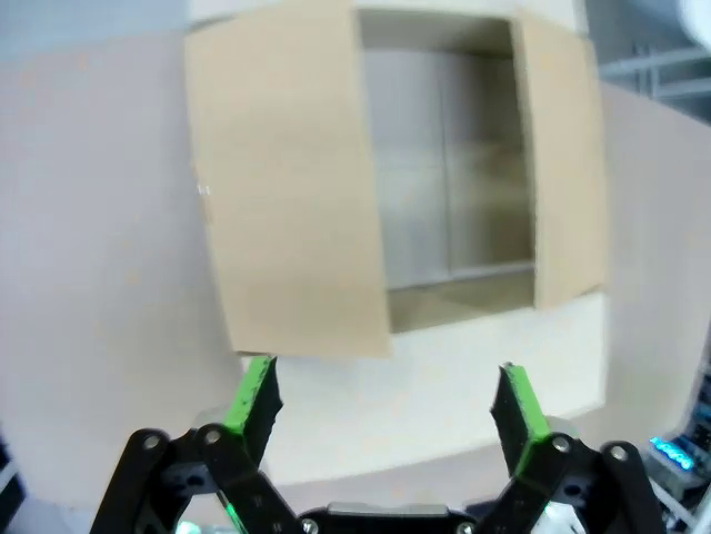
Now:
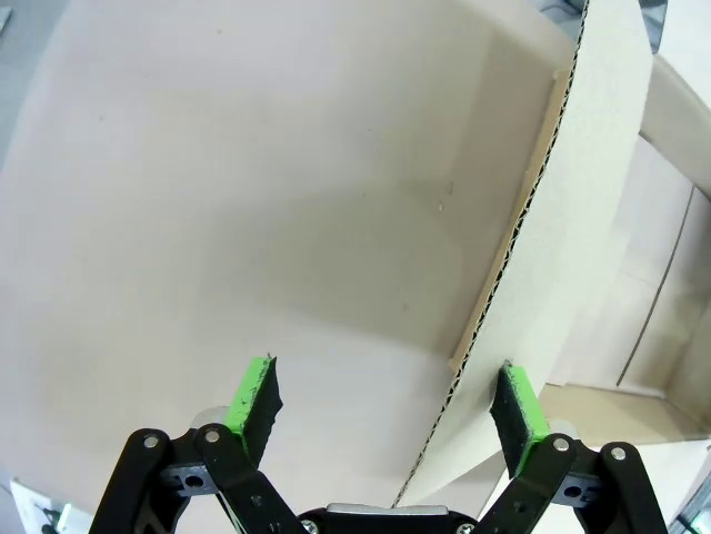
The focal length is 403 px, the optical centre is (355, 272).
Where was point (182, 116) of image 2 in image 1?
[22, 236]
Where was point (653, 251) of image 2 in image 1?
[413, 141]
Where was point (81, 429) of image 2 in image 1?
[59, 448]
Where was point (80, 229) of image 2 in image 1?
[7, 322]
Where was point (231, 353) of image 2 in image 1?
[104, 361]
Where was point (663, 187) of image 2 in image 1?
[393, 79]
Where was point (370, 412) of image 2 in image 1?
[207, 373]
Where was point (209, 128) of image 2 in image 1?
[36, 236]
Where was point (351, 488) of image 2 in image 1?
hidden
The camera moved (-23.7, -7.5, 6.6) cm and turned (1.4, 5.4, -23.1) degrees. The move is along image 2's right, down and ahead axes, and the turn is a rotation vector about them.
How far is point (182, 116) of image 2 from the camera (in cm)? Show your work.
In image 1: (22, 236)
Lens distortion: too large to triangulate
Depth by eye ≈ 23.7 cm
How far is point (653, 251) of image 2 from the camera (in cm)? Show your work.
In image 1: (413, 141)
Lens distortion: too large to triangulate
Depth by eye ≈ 33.2 cm
